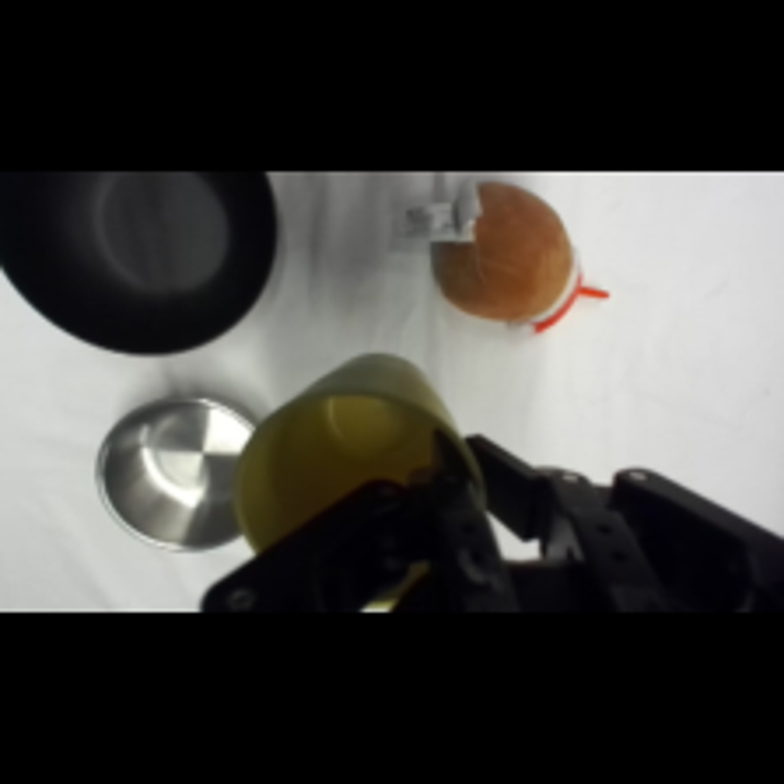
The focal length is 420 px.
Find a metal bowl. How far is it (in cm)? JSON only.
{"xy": [166, 470], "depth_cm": 37.9}
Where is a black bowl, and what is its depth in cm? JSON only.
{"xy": [127, 264], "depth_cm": 32.9}
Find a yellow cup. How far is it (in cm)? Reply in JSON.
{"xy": [376, 418], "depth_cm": 21.2}
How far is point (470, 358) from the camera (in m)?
0.397
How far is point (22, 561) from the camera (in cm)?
38.5
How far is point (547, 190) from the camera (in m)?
0.370
